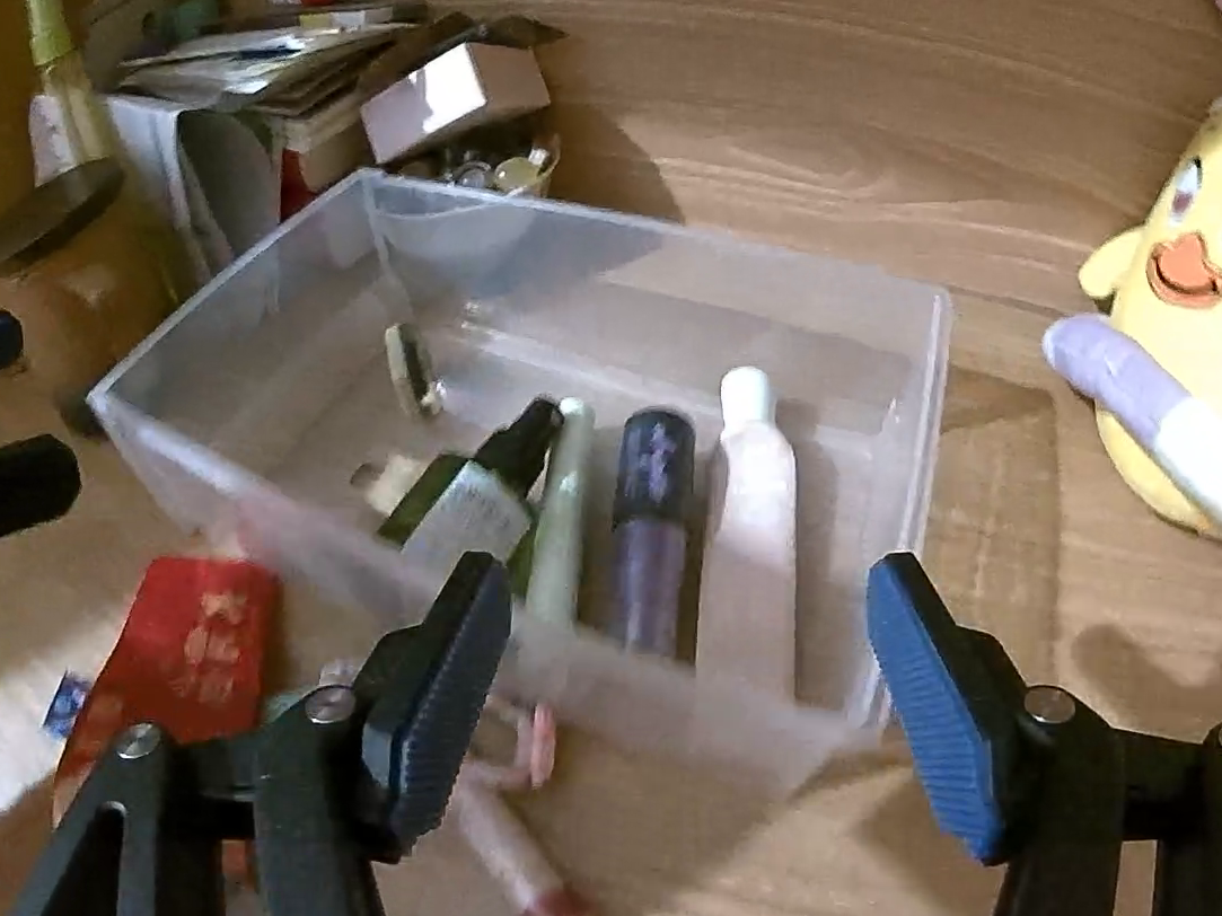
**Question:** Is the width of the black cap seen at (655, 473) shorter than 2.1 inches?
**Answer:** Yep.

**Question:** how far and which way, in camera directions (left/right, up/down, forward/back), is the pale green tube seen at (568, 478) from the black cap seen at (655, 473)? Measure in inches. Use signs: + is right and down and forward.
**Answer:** -1.2, +0.1, +0.3

